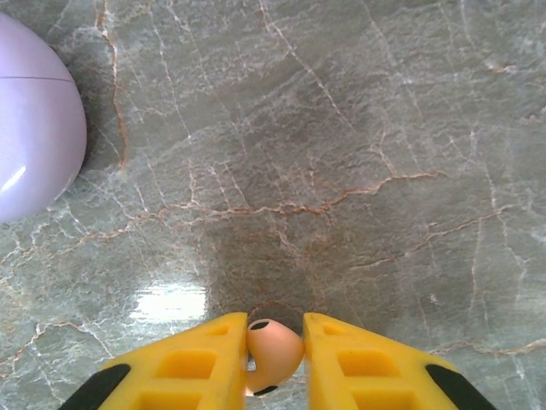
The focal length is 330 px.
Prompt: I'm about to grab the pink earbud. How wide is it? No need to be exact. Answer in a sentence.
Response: To grasp the pink earbud, the gripper must open about 13 mm.

